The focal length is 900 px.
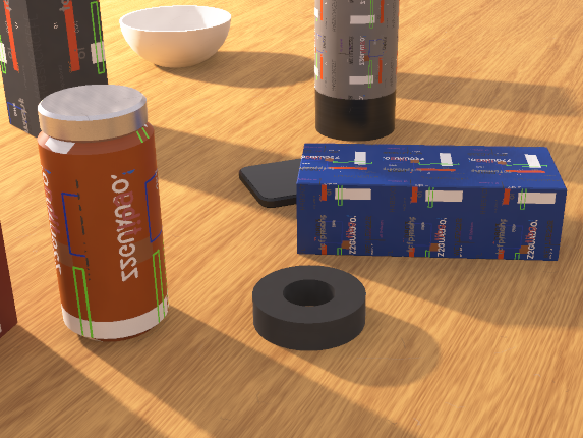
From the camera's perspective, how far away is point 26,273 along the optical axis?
61.4 centimetres

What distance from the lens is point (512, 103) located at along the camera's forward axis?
0.92m

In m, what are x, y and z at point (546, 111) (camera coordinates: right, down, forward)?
(0.254, -0.107, 0.896)

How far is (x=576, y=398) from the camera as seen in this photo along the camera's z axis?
1.579ft

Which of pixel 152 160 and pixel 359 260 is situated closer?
pixel 152 160

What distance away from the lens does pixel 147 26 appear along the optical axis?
1.10 m

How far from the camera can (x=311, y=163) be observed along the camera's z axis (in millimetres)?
640

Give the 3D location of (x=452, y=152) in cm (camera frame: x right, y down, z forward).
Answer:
(11.7, -4.8, 65.5)

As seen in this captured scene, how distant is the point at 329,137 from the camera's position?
838 mm

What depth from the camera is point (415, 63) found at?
1.05 m

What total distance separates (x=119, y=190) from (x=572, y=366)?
0.27 metres

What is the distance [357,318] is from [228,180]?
9.98 inches

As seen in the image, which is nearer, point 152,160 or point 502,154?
point 152,160

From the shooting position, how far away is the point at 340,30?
788 millimetres

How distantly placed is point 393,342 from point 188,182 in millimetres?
281

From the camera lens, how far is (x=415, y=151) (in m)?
0.66

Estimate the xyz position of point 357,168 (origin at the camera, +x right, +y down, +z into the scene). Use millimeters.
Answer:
(46, -35, 630)

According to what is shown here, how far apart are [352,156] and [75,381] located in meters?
0.26

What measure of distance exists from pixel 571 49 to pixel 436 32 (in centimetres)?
17.6

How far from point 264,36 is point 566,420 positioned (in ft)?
2.65
